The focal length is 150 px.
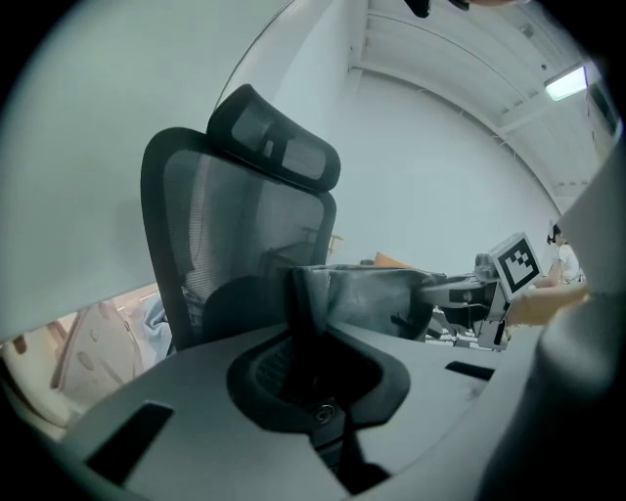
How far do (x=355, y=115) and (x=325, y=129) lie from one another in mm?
390

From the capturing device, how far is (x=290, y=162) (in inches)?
14.08

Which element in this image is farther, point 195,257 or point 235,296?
point 235,296

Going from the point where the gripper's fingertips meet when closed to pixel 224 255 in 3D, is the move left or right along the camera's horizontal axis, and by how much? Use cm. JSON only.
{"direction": "left", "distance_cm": 18.6}

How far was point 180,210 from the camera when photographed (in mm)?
200

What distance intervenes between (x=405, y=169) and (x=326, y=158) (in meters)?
1.355

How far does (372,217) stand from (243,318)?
140.4 centimetres

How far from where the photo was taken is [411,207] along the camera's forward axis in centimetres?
132.2

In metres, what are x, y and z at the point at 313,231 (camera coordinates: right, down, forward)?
(0.000, -0.059, 0.483)

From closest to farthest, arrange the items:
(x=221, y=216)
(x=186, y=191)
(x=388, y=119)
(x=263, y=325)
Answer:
(x=186, y=191)
(x=221, y=216)
(x=263, y=325)
(x=388, y=119)

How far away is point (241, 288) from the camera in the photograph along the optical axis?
298 millimetres

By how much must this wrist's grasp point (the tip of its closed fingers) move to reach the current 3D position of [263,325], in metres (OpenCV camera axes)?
(-0.133, 0.137, 0.227)

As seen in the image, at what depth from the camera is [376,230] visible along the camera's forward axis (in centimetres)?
141.2

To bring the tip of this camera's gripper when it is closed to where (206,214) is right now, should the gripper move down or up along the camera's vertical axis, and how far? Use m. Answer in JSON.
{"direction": "up", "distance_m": 0.118}

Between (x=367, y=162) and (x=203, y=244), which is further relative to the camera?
(x=367, y=162)

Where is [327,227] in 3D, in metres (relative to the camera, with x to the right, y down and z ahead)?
(0.049, -0.078, 0.525)

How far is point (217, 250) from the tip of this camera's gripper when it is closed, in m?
0.251

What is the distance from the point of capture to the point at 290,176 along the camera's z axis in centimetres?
37.0

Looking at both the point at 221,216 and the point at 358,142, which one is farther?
the point at 358,142

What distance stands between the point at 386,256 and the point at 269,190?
4.215 feet

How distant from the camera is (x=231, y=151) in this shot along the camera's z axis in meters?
0.233

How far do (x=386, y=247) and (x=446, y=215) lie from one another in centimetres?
79.2

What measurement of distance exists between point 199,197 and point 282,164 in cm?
21.3

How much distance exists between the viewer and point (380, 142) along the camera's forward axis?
1237 mm

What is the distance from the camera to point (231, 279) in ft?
0.920

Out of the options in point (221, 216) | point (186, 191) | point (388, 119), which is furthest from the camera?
point (388, 119)

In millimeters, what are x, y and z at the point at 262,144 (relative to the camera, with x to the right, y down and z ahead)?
(-114, -235, 281)
